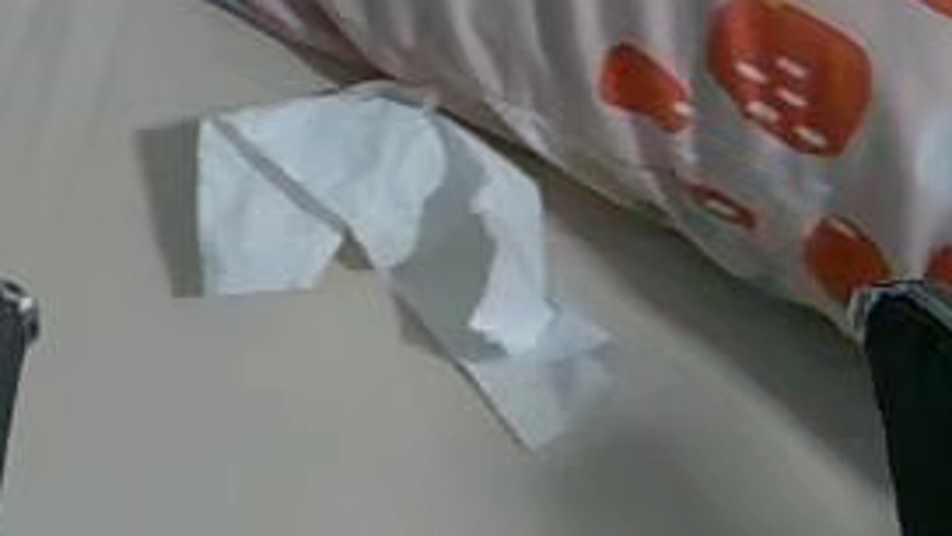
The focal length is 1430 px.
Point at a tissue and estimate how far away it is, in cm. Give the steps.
Pixel: (397, 222)
Edge pixels: (196, 143), (606, 333)
Size in pixels = sqrt((606 - 196)^2 + (333 - 143)^2) = 452 px
True size ≈ 13.3 cm
Distance from the camera = focal length * true size / size in pixels = 1430 * 13.3 / 452 = 42.1 cm
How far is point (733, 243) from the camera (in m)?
0.402
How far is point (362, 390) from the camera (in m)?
0.406
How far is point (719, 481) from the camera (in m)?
0.409
